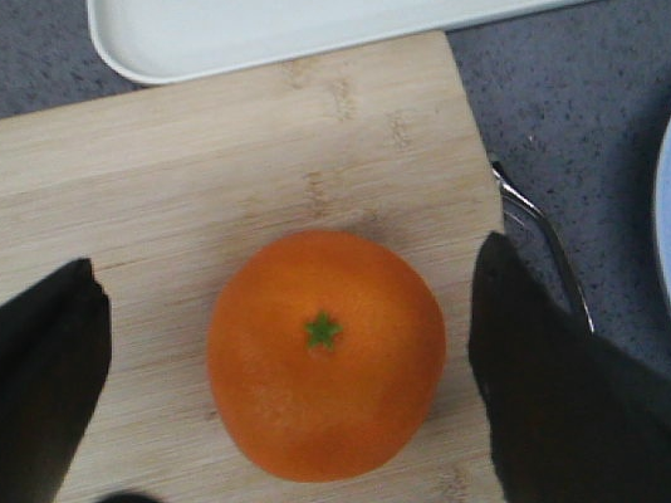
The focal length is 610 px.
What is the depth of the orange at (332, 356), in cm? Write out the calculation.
True size ≈ 7.0 cm
Endpoints: (207, 356), (444, 356)
Apparent size = 444 - 207 = 237 px
Depth = focal length * true size / apparent size = 610 * 7.0 / 237 = 18.0 cm
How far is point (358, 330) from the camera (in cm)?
17.2
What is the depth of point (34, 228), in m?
0.243
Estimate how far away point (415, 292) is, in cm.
18.2
